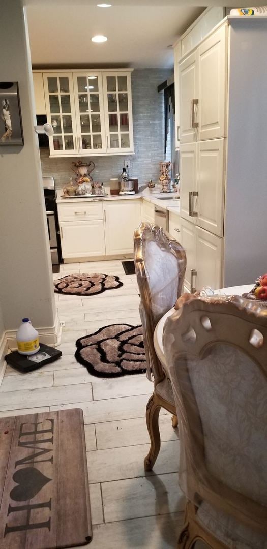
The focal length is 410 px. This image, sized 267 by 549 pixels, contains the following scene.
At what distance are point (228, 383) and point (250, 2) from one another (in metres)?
2.71

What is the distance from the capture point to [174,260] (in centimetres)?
173

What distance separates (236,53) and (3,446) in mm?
2383

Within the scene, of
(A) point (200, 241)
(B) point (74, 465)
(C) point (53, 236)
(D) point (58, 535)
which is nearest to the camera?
(D) point (58, 535)

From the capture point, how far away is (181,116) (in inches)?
131

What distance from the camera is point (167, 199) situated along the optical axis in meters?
4.94

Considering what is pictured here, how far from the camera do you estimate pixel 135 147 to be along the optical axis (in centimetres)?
565

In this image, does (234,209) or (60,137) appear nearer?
(234,209)

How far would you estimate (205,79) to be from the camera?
8.71 ft

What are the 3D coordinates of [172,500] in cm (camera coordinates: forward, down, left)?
(162, 90, -16)

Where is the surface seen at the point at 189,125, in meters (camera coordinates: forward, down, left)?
(3.09, -1.14, -0.43)

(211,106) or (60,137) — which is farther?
(60,137)

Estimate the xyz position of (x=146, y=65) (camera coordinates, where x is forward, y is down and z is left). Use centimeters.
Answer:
(527, -271, -17)

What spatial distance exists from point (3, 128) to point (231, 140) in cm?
141

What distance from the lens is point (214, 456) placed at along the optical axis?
896mm

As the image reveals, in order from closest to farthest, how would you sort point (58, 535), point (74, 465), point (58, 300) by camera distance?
point (58, 535) < point (74, 465) < point (58, 300)

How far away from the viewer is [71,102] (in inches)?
199

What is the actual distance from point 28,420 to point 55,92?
4197 millimetres

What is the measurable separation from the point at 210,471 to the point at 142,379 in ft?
5.30

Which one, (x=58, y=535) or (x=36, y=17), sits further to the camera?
(x=36, y=17)

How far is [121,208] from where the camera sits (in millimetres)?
5199

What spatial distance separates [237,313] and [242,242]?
1939 mm

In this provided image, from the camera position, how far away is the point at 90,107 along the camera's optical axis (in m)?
5.14
